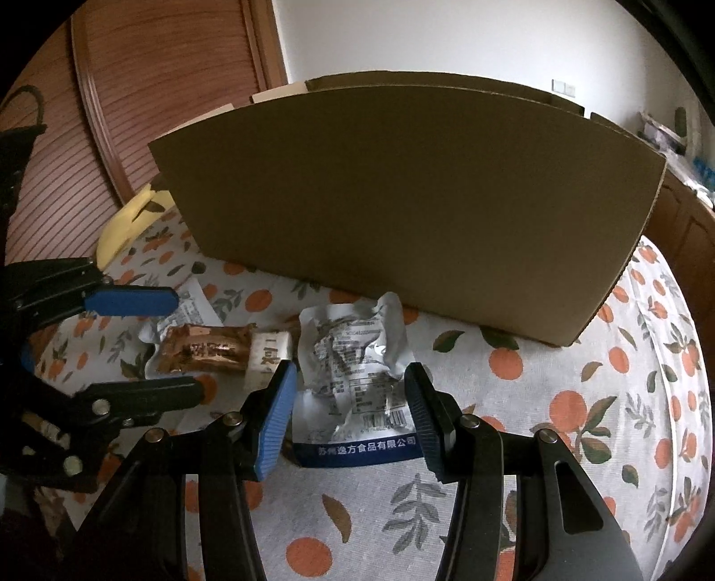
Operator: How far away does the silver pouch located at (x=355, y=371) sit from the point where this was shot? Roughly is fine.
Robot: It's roughly 5 inches from the lens.
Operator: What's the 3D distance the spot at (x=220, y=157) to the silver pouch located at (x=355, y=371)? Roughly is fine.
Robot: Looks like 5 inches.
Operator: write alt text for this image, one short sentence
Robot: Black gripper fingers reach toward packaged snacks on a fruit-print tablecloth, with a cardboard box behind them.
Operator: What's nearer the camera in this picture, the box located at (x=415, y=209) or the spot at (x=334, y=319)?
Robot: It's the box located at (x=415, y=209).
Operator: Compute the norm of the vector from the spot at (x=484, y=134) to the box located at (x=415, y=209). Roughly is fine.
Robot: Estimated: 2 inches.
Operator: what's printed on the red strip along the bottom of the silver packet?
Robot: The strip is blue, with white Chinese characters.
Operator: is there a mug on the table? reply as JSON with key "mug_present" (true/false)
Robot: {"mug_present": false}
